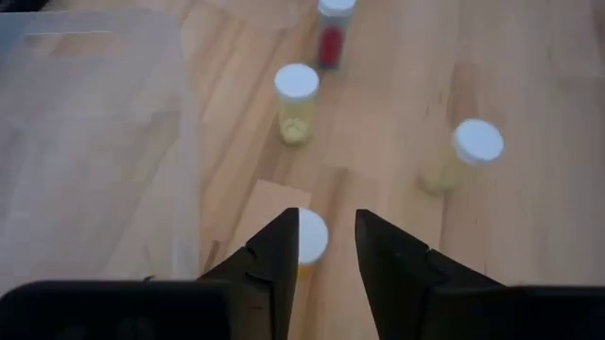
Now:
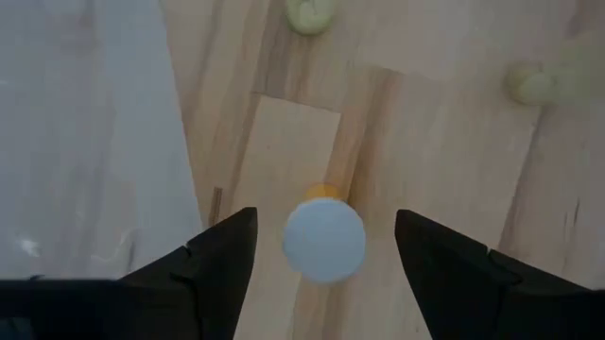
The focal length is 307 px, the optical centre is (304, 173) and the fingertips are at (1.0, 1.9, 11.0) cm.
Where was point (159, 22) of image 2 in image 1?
[197, 131]
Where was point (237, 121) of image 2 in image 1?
[239, 194]
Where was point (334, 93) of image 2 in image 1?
[308, 180]
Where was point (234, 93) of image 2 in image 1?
[240, 176]
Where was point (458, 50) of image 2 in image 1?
[387, 160]
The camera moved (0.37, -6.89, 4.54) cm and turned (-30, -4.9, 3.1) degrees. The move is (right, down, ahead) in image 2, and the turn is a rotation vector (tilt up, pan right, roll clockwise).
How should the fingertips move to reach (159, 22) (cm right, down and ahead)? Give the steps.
Same point in image 1: (197, 131)
Lens distortion: small
Corrected for the turn = (197, 131) rotated by (30, 4.9, -3.1) degrees = (197, -53)
Parallax in y = -53 − 22 = -75 px
Pixels from centre = -53 − 173 = -226 px
Depth = (focal length × move down − pixels from centre × move ahead) ÷ parallax = (307 × (-6.89) − (-226) × 4.54) ÷ (-75) = (-2115.23 − (-1026.04)) ÷ (-75) = -1089.19 ÷ (-75) = 14.5 cm
Right of the camera ≈ -7.0 cm
Down from the camera ≈ -7.2 cm
Offset = (right, down, depth) − fingertips = (-7.0, -7.2, 14.5) − (1.0, 1.9, 11.0) = (-8.0, -9.1, 3.5) cm
Between the fingers? no
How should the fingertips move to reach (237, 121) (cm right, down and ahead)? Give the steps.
Same point in image 1: (239, 194)
Lens distortion: small
Corrected for the turn = (239, 194) rotated by (30, 4.9, -3.1) degrees = (258, 27)
Parallax in y = 27 − 121 = -94 px
Pixels from centre = 27 − 173 = -146 px
Depth = (focal length × move down − pixels from centre × move ahead) ÷ parallax = (307 × (-6.89) − (-146) × 4.54) ÷ (-94) = (-2115.23 − (-662.84)) ÷ (-94) = -1452.39 ÷ (-94) = 15.5 cm
Right of the camera = (x − centre x) × depth ÷ focal length = (237 − 304) × 15.5 ÷ 307 = -3.4 cm
Down from the camera = (y − centre y) × depth ÷ focal length = (121 − 173) × 15.5 ÷ 307 = -2.6 cm
Offset = (right, down, depth) − fingertips = (-3.4, -2.6, 15.5) − (1.0, 1.9, 11.0) = (-4.4, -4.5, 4.5) cm
Between the fingers? no
